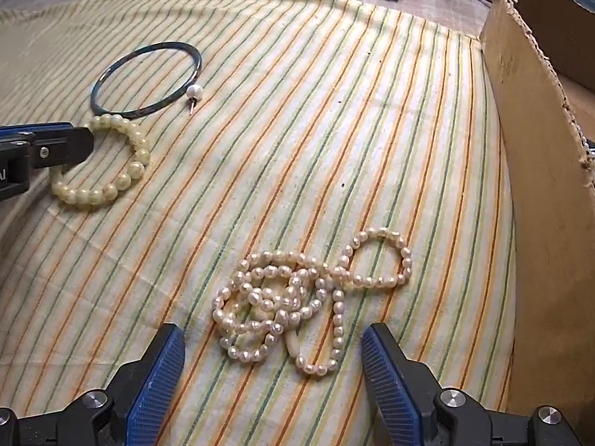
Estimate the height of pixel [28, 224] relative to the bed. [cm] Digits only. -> 0.0
